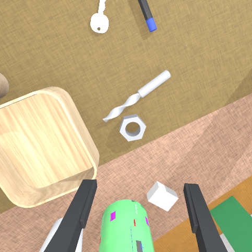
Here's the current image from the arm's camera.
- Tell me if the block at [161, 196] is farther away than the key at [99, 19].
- yes
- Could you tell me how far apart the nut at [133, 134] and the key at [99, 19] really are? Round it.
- about 15 cm
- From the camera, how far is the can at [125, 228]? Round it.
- about 26 cm
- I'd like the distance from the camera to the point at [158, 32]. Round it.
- about 25 cm
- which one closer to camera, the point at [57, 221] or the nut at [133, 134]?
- the nut at [133, 134]
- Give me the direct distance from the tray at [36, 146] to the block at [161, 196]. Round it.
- about 20 cm
